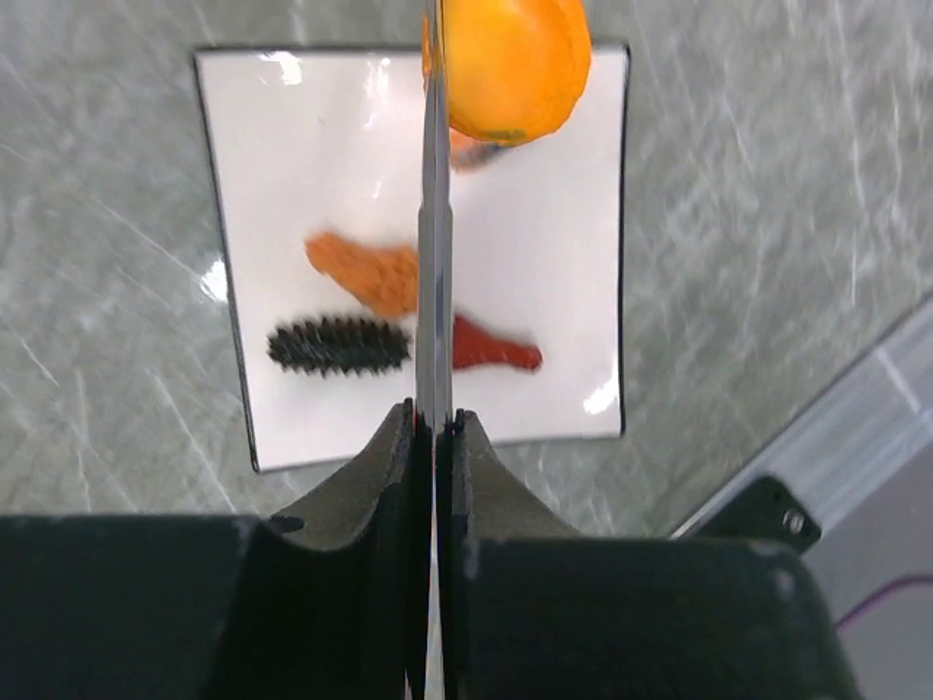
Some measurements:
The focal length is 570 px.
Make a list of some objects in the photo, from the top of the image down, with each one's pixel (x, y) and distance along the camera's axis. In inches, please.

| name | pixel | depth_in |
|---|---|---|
| white square tray | [303, 143] | 11.3 |
| black spiky object | [324, 346] | 11.7 |

